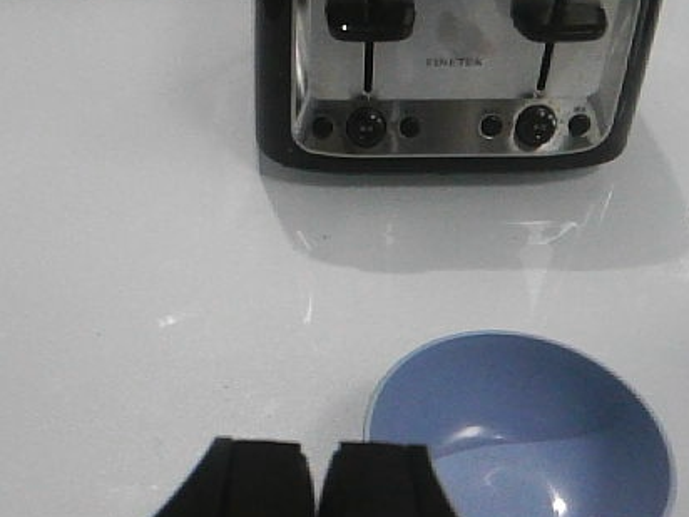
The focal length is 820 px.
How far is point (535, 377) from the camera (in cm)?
41.7
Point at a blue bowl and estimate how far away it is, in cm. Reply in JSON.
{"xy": [547, 452], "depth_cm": 42.1}
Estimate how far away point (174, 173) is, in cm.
60.8
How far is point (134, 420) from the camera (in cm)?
44.5
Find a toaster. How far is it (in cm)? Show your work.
Pixel: (417, 59)
Endpoints: (256, 60), (646, 60)
Size in the image = 646 - 256 = 390 px
Actual size ≈ 25.5 cm
Depth = focal length · actual size / size in the image = 820 · 25.5 / 390 = 53.6 cm
